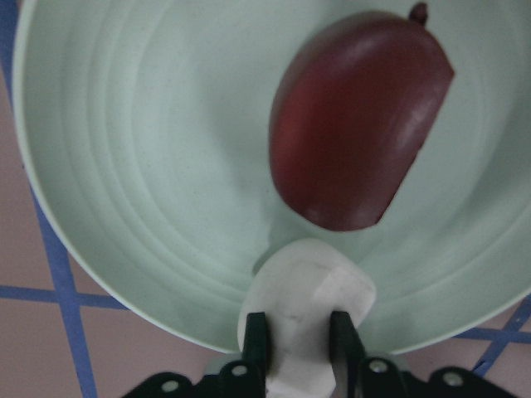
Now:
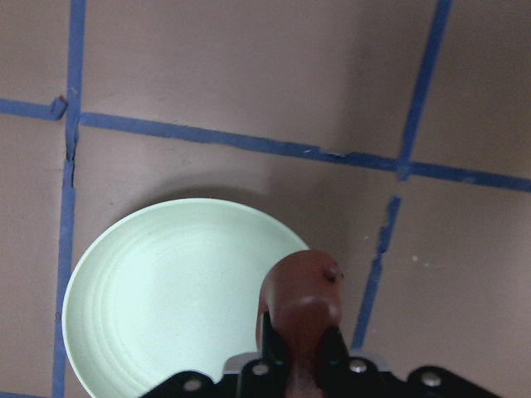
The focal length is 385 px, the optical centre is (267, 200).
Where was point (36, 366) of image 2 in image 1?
[10, 246]
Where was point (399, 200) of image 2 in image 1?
out of view
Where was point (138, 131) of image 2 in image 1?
out of view
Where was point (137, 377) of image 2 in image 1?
[190, 265]
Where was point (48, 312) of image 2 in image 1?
[3, 151]
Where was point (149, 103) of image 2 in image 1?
out of view
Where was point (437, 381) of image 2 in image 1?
on the gripper
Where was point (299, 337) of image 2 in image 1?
moved
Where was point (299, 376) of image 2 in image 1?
moved
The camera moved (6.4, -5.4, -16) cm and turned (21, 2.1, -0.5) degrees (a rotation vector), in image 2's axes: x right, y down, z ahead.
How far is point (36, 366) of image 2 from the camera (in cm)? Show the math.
Match in image 1: (10, 246)
Lens distortion: small
Corrected for the turn = (10, 246) rotated by (-21, -2.1, 0.5) degrees = (-46, 404)
Disparity in x = -46 - 36 = -82 px
Pixels from centre = -46 - 267 = -313 px
Depth = (focal length * move right - pixels from centre * move ahead) / disparity = (385 * 6.4 - (-313) * (-16)) / (-82) = (2464 - 5008) / (-82) = -2544 / (-82) = 31.0 cm
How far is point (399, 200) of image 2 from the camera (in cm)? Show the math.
Match in image 1: out of view, so can't triangulate
Depth by eye ~ 28.9 cm
